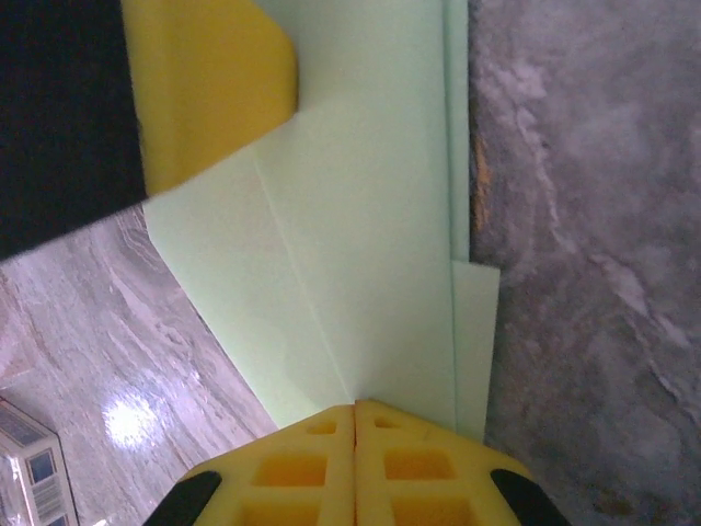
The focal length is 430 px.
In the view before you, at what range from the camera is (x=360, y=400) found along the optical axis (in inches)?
3.64

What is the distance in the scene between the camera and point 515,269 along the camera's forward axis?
0.07m

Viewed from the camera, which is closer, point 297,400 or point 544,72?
point 544,72

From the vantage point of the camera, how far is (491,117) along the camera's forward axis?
0.220 ft

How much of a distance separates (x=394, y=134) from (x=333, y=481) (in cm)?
5.6

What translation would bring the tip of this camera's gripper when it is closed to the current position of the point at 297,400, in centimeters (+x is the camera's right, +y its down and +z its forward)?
(-1.5, -0.2, 1.2)

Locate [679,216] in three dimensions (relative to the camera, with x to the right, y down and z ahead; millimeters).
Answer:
(44, -6, 57)

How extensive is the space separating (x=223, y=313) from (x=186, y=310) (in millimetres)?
18

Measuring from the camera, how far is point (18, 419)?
22.6 centimetres

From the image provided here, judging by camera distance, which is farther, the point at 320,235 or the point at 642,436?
the point at 320,235

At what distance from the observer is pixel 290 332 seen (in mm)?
101

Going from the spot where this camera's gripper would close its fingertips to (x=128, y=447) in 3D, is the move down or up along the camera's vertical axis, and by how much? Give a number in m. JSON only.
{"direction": "down", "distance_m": 0.037}

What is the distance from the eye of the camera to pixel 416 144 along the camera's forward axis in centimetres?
7.2

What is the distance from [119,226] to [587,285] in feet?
0.43

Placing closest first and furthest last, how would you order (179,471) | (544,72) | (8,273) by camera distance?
1. (544,72)
2. (179,471)
3. (8,273)

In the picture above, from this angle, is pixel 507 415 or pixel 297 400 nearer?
pixel 507 415

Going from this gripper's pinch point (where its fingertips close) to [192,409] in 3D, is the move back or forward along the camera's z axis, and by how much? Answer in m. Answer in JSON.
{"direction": "forward", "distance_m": 0.042}

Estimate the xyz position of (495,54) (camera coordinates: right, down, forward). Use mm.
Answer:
(22, -32, 65)

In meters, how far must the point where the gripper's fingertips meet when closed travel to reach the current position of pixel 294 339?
0.02

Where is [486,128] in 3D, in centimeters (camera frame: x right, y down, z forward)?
(2.1, -2.1, 6.8)

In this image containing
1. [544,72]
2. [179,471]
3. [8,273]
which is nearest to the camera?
[544,72]

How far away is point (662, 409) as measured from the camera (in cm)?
6.2

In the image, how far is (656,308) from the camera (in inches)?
2.37

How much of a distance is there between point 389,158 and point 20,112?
5.2 cm

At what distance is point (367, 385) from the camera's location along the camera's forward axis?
91 mm

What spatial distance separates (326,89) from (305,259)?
34mm
